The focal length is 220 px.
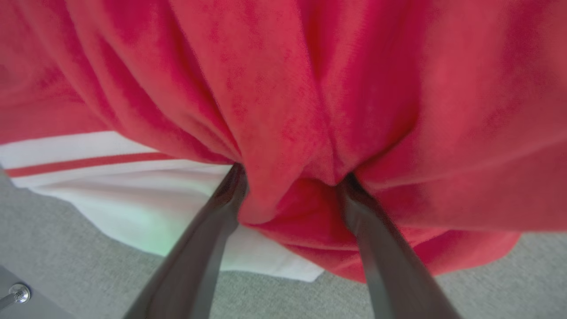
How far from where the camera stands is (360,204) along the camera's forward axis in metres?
0.081

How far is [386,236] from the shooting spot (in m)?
0.069

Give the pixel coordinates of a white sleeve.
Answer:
[111, 186]
